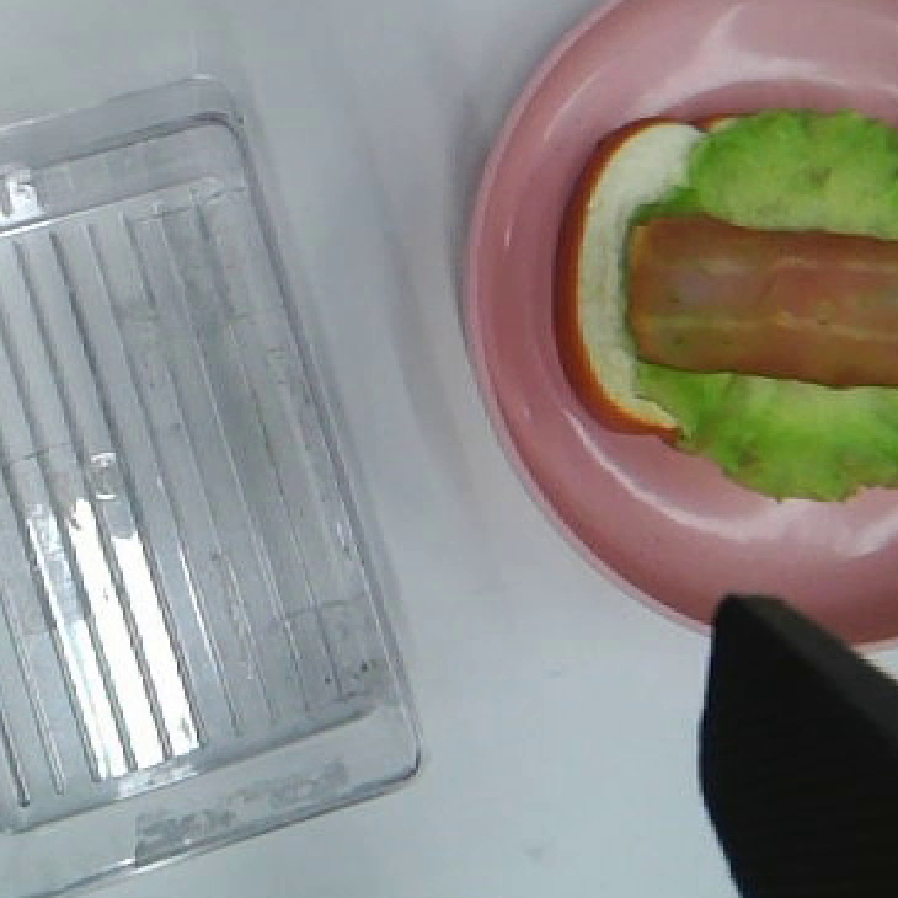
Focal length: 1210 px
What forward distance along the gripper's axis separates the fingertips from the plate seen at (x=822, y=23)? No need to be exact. approximately 11in
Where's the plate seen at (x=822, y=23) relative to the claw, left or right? right
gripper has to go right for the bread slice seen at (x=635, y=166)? yes
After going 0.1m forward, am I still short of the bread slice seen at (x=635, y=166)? yes
